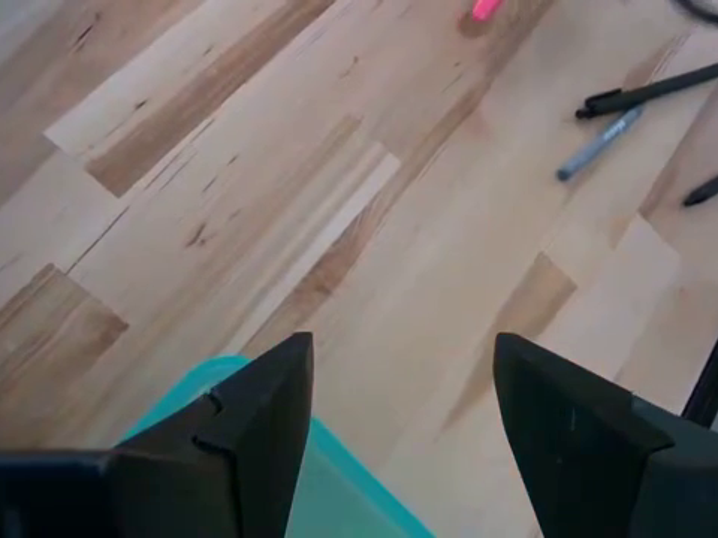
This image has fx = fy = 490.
Q1. What lateral correction lines the TCP up with the grey crayon @ column 593, row 150? Report lengths in centimeters. No need to be exact.
A1. 13 cm to the right.

Q2. How far forward must the end effector still travel before its fingertips draw even with the grey crayon @ column 593, row 150? Report lengths in centimeters. No need to be exact.
A2. About 22 cm.

